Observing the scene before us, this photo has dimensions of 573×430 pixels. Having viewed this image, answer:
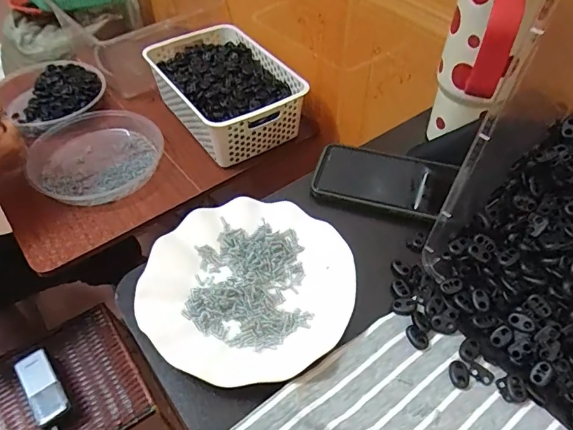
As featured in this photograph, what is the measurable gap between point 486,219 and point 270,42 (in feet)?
2.652

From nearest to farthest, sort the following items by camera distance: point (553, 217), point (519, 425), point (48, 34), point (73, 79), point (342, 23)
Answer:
1. point (519, 425)
2. point (553, 217)
3. point (342, 23)
4. point (73, 79)
5. point (48, 34)

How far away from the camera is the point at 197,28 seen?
997 millimetres

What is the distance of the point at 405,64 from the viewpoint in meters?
0.675

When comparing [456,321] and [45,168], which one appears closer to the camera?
[456,321]

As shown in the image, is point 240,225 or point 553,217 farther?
point 240,225

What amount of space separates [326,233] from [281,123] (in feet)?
1.427

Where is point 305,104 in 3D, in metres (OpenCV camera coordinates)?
(0.037, -0.219, 0.885)

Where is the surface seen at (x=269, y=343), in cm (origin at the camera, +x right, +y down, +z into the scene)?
(-1.4, 10.6, 37.1)

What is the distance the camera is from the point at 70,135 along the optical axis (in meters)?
0.893

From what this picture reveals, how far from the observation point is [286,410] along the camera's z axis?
0.336 meters

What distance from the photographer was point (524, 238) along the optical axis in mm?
379

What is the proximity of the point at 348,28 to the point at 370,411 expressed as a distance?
0.617 meters

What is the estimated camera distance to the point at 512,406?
34.4 centimetres

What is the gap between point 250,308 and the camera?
393mm

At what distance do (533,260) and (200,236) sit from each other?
0.967 feet

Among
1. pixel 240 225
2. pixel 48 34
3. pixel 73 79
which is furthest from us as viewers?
pixel 48 34

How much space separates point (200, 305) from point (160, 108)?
67.1 centimetres

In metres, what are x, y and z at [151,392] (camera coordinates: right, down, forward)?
(-0.229, 0.302, 0.762)

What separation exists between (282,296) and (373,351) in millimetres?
92

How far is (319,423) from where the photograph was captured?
0.332 metres

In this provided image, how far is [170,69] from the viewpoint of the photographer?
891 millimetres

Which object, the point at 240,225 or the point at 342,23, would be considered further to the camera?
the point at 342,23
